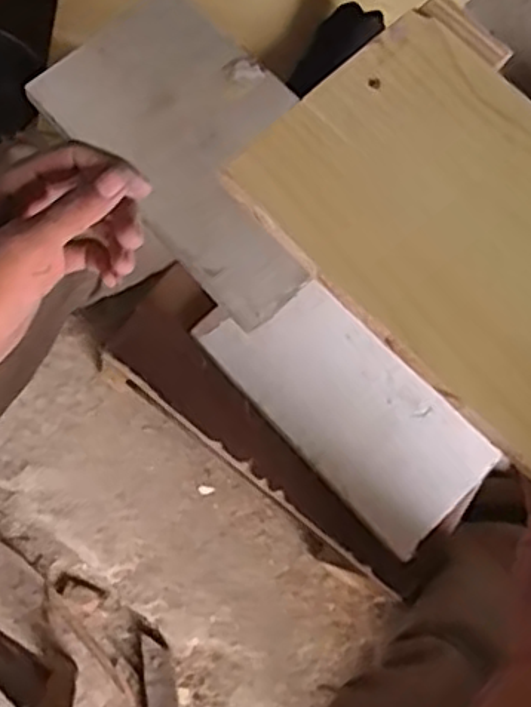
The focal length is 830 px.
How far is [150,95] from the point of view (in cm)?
59.4

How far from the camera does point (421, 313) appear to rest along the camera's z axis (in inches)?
16.47

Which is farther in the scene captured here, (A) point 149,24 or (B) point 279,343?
(B) point 279,343

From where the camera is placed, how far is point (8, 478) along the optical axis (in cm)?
90.3

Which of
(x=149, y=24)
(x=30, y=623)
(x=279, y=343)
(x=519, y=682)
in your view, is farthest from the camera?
(x=30, y=623)

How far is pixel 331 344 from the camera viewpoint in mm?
722

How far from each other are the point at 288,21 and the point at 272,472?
1.724 feet

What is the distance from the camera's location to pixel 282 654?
0.916m

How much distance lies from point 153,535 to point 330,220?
0.588 m

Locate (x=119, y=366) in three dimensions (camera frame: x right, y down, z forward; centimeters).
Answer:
(-12.9, 1.0, 72.9)

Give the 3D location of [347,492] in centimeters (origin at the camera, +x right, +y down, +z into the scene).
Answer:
(6.4, 10.8, 71.8)

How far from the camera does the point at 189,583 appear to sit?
92.0cm

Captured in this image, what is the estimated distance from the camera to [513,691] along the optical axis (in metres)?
0.390

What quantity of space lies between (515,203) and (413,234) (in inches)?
2.04

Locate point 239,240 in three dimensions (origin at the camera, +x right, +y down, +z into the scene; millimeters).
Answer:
(-19, -79, 573)

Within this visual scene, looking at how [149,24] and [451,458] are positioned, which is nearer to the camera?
[149,24]

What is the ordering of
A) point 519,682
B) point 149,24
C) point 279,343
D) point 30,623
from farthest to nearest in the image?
point 30,623, point 279,343, point 149,24, point 519,682

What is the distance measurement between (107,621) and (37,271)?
2.049 feet

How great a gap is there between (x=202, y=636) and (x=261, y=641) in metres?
0.061

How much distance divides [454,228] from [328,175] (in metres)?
0.067

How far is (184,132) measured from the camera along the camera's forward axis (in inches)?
23.49

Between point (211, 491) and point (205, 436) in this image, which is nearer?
point (205, 436)

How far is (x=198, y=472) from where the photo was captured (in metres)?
0.933
